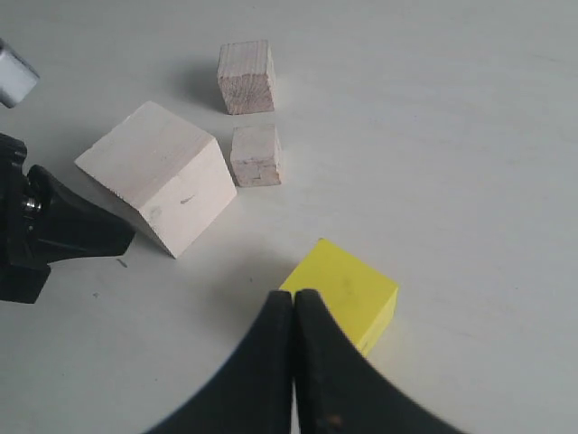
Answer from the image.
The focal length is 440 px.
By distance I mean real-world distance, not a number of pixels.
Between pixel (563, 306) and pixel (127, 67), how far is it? About 49.4 cm.
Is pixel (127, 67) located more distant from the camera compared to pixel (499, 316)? yes
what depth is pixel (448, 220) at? Depth: 36.4 cm.
